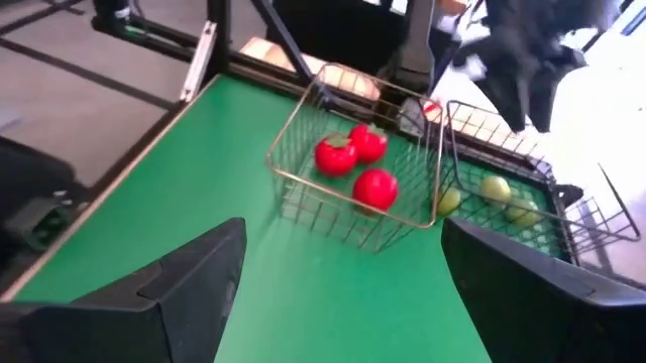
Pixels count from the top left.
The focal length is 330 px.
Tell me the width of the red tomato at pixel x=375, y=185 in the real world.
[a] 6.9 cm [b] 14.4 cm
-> [a]
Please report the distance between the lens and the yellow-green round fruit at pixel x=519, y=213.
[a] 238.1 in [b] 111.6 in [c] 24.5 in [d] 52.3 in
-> [c]
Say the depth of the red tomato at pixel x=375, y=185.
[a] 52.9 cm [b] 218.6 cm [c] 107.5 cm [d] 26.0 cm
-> [a]
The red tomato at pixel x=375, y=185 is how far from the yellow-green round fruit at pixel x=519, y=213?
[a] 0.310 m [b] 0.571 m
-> [a]
